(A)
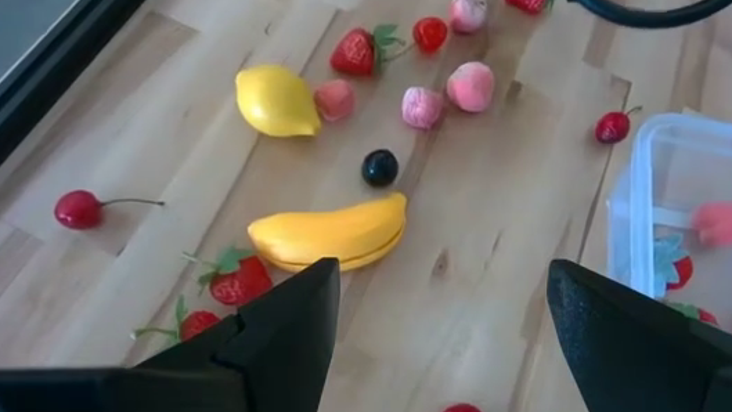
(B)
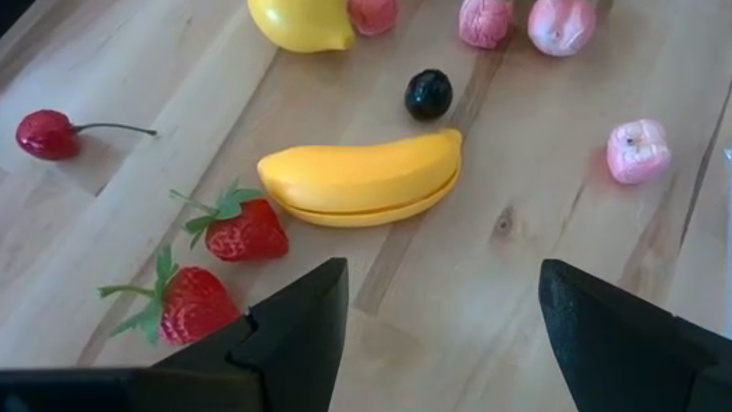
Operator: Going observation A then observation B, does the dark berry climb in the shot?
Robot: yes
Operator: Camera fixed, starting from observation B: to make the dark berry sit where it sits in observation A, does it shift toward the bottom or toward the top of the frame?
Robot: toward the bottom
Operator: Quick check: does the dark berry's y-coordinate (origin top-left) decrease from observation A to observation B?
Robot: yes
